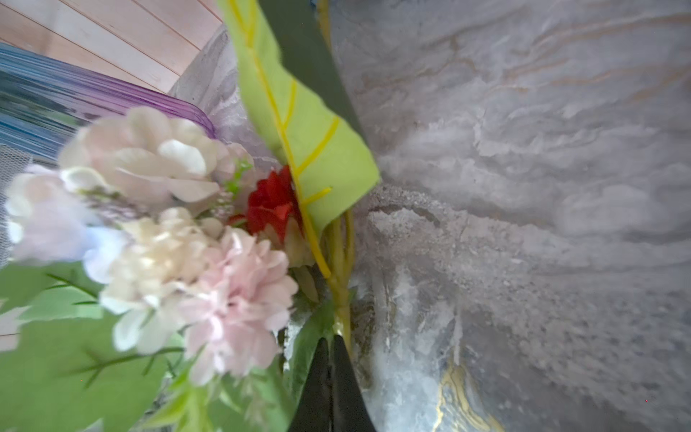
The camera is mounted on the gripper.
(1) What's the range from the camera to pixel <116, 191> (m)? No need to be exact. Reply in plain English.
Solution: The camera is separated from pixel <116, 191> by 0.08 metres.
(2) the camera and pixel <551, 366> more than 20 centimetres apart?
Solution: no
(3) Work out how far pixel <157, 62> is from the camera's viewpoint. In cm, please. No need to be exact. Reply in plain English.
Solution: Pixel <157, 62> sits 42 centimetres from the camera.
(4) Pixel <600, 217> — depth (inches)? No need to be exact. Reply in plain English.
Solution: The camera is separated from pixel <600, 217> by 3 inches.
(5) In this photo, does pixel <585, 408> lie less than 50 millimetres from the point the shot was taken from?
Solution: no
